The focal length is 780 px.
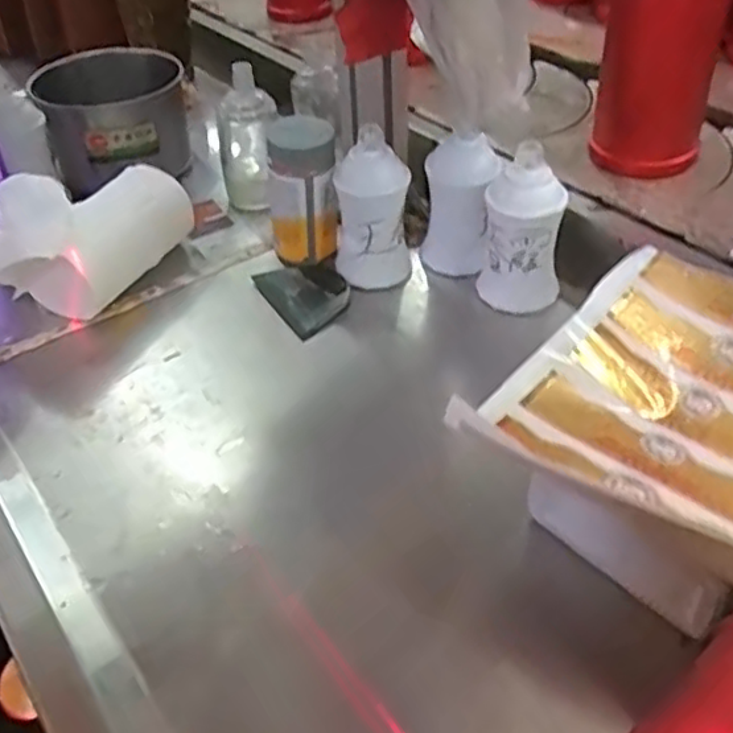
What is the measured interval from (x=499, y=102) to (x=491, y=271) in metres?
0.13

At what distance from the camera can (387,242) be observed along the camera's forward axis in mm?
587

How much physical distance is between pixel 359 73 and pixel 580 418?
0.32 meters

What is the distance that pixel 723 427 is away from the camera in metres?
0.42

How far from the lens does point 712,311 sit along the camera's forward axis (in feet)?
1.57

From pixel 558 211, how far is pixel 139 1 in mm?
563

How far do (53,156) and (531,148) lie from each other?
43.0 cm

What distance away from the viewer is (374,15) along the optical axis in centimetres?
55.2

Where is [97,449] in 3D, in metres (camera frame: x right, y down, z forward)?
(-0.168, 0.052, 0.486)

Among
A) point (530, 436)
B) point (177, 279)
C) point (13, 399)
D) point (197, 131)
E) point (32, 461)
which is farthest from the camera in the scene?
point (197, 131)

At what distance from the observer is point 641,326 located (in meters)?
0.47

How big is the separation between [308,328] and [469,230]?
14.6cm

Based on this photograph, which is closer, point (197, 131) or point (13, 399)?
point (13, 399)

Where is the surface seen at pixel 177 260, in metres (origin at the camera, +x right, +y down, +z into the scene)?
(-0.157, -0.088, 0.639)

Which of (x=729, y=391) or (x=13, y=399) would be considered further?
(x=13, y=399)

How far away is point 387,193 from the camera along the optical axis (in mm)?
565

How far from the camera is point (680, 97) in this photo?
2.017ft

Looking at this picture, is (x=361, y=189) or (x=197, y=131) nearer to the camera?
(x=361, y=189)

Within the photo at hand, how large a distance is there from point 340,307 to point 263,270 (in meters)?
0.09

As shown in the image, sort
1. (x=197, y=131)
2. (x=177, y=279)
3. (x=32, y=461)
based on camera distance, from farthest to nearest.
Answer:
1. (x=197, y=131)
2. (x=177, y=279)
3. (x=32, y=461)

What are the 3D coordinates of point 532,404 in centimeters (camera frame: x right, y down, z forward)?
(8.7, 2.0, 41.4)

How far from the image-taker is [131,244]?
609mm

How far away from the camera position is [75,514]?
44.6 cm
